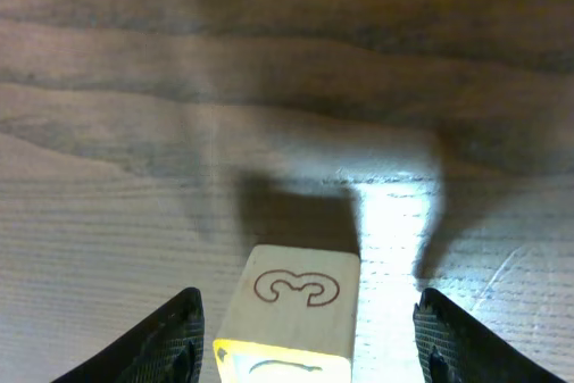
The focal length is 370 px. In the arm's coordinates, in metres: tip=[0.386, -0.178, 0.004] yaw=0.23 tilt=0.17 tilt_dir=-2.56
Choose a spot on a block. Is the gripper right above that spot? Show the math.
Block: pixel (284, 342)
Spot straight below the gripper: (302, 309)
Offset right in the image ≈ -0.001 m
Offset up in the image ≈ 0.008 m, after correcting for the viewing angle (in raw pixels, the point is below the landing spot)
Image right, in the arm's axes = (cos(yaw), sin(yaw)) = (cos(0.23), sin(0.23)) = (0.974, 0.228)
Image up, in the arm's axes = (-sin(yaw), cos(yaw)) = (-0.228, 0.974)
Move = offset right × image right + offset up × image up = -0.001 × (0.974, 0.228) + 0.008 × (-0.228, 0.974) = (-0.003, 0.008) m
New position = tip + move = (0.386, -0.178) + (-0.003, 0.008) = (0.383, -0.170) m
Distance to move = √((-0.003)² + 0.008²) = 0.009 m
Lined up (within 0.02 m)? 0.009 < 0.02, so yes
